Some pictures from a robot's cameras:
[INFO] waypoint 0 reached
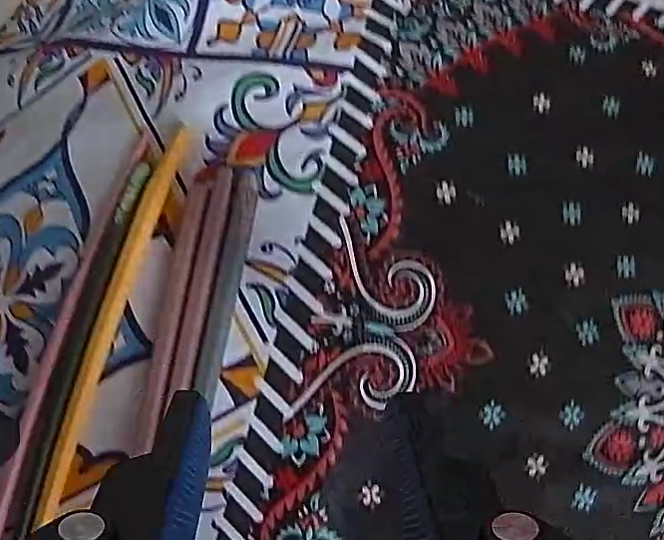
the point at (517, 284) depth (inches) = 6.7
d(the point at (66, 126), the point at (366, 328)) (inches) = 5.2
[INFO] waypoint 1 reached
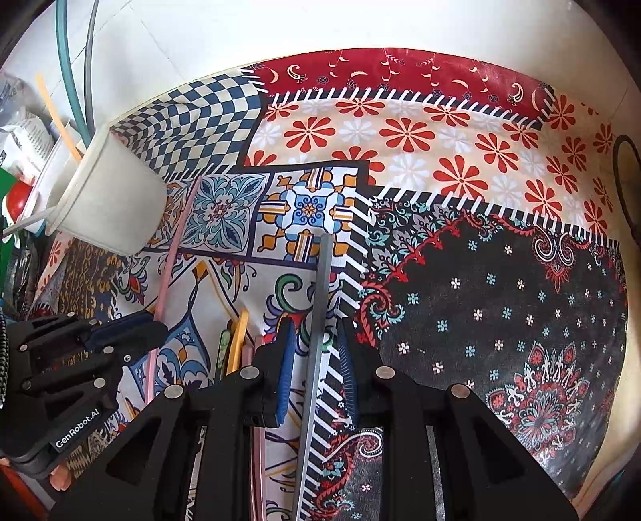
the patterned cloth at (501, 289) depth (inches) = 4.4
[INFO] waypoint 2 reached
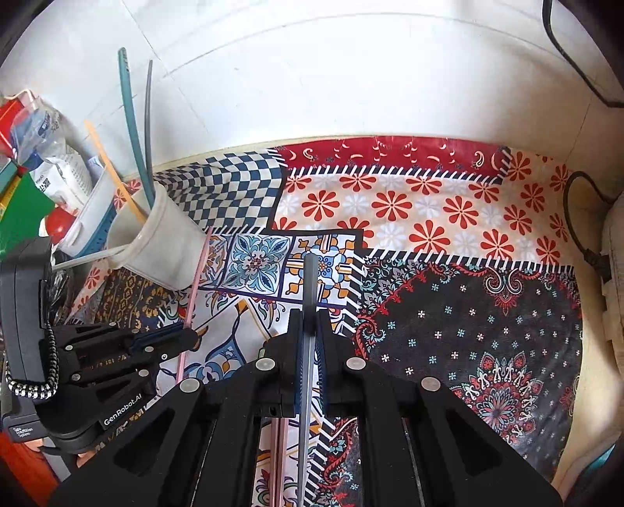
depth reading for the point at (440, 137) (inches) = 7.5
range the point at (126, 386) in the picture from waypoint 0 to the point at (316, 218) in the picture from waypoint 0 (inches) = 3.0
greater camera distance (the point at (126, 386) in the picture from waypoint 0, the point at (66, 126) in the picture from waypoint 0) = point at (66, 126) in the picture from waypoint 0
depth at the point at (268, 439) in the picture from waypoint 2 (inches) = 6.3
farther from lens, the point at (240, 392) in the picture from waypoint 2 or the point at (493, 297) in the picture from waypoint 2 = point at (493, 297) in the picture from waypoint 2
